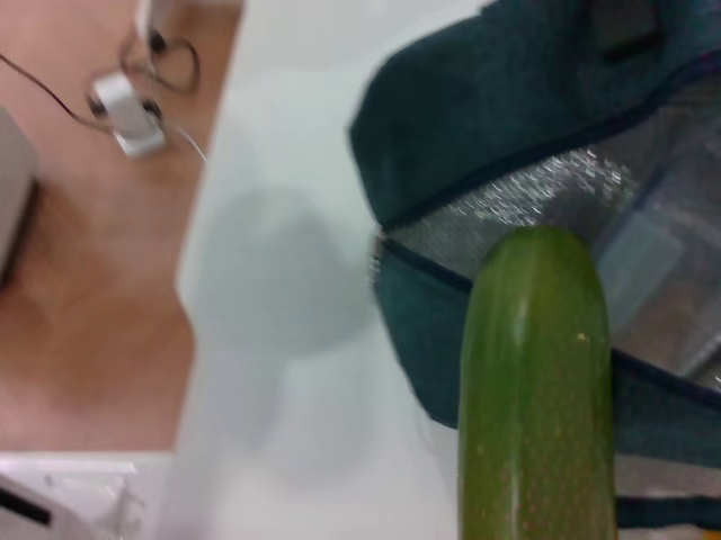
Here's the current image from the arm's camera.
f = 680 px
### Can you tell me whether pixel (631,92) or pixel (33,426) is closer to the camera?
Pixel (631,92) is in front.

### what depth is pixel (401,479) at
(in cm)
I'd say 34.5 cm.

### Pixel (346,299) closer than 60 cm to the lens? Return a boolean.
true

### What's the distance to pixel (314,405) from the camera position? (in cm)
Estimated at 36.9 cm.

